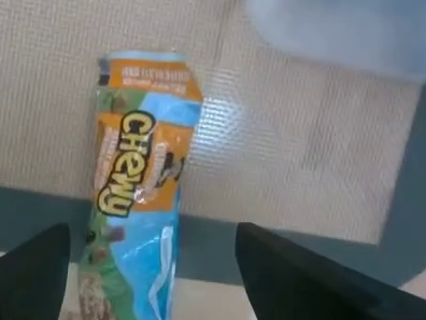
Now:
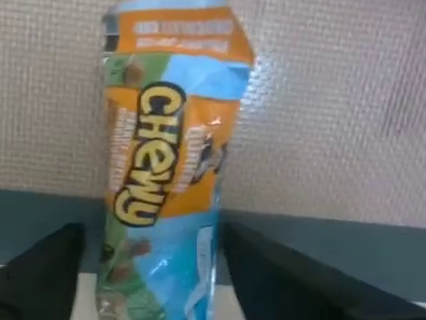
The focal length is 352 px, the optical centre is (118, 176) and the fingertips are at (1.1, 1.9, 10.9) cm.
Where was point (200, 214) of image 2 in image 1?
[163, 212]
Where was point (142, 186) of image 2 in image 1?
[120, 185]
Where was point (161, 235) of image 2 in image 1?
[133, 226]
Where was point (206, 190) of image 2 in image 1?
[167, 193]
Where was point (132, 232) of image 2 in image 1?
[111, 221]
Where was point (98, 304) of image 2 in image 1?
[79, 286]
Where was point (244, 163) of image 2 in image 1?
[198, 178]
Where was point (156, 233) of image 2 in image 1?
[129, 224]
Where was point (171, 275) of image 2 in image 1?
[139, 263]
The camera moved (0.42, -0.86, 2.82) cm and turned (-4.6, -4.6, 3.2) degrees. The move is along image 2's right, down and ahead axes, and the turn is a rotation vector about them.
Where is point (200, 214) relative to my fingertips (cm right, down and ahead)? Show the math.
In image 1: (163, 212)
Lens distortion: small
Corrected for the turn = (163, 212) rotated by (4.6, 4.6, -3.2) degrees = (193, 181)
Shift in y = 181 − 214 = -33 px
Pixels from centre = 181 − 176 = 5 px
Depth = (focal length × move down − pixels from centre × move ahead) ÷ shift = (352 × (-0.86) − 5 × 2.82) ÷ (-33) = (-302.72 − 14.1) ÷ (-33) = -316.82 ÷ (-33) = 9.6 cm
Right of the camera = (x − centre x) × depth ÷ focal length = (200 − 118) × 9.6 ÷ 352 = 2.2 cm
Down from the camera = (y − centre y) × depth ÷ focal length = (214 − 176) × 9.6 ÷ 352 = 1.0 cm
Offset = (right, down, depth) − fingertips = (2.2, 1.0, 9.6) − (1.1, 1.9, 10.9) = (1.1, -0.9, -1.3) cm
If I closed now, would that point be between the fingertips? maybe
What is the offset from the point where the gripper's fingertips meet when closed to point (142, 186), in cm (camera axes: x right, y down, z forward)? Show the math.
In image 1: (120, 185)
Lens distortion: small
Corrected for the turn = (120, 185) rotated by (4.6, 4.6, -3.2) degrees = (148, 156)
Shift in y = 156 − 186 = -30 px
Pixels from centre = 156 − 176 = -20 px
Depth = (focal length × move down − pixels from centre × move ahead) ÷ shift = (352 × (-0.86) − (-20) × 2.82) ÷ (-30) = (-302.72 − (-56.4)) ÷ (-30) = -246.32 ÷ (-30) = 8.2 cm
Right of the camera = (x − centre x) × depth ÷ focal length = (142 − 118) × 8.2 ÷ 352 = 0.6 cm
Down from the camera = (y − centre y) × depth ÷ focal length = (186 − 176) × 8.2 ÷ 352 = 0.2 cm
Offset = (right, down, depth) − fingertips = (0.6, 0.2, 8.2) − (1.1, 1.9, 10.9) = (-0.5, -1.7, -2.7) cm
If I closed now, would that point be between the fingertips? no
